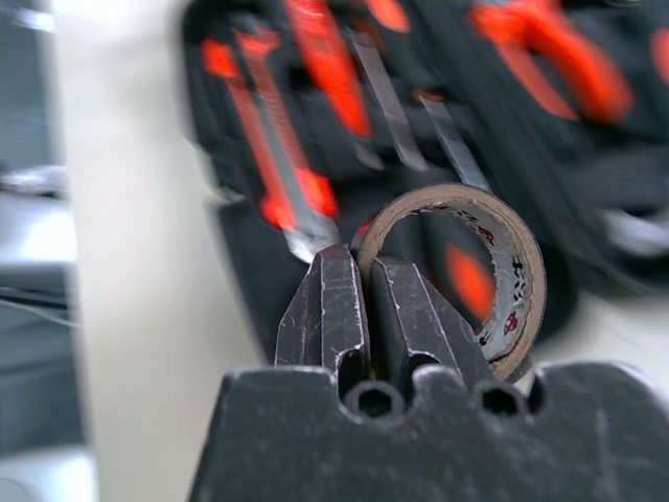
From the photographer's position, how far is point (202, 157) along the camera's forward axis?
231 millimetres

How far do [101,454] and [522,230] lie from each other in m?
0.190

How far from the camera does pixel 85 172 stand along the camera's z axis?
226 millimetres

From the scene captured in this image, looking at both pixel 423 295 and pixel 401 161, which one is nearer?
pixel 423 295

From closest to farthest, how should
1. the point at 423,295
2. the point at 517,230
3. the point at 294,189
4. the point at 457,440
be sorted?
the point at 457,440 → the point at 423,295 → the point at 517,230 → the point at 294,189

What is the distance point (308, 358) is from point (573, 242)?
16.1 centimetres

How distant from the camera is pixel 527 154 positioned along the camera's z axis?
194 mm

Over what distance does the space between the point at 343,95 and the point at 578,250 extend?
5.29 inches

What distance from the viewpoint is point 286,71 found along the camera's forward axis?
0.744 ft

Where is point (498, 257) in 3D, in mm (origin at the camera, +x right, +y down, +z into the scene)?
(44, 2, 107)

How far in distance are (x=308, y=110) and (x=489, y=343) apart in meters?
0.160

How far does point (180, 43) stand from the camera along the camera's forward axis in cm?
22.4

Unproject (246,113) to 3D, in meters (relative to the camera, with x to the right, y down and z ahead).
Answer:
(-0.042, -0.070, 0.212)

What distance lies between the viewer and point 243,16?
24.0cm

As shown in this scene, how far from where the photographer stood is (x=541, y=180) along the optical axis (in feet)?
0.621

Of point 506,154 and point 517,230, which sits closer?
point 517,230

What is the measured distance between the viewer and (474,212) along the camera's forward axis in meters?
0.100

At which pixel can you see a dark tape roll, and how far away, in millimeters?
[517,283], 99 millimeters
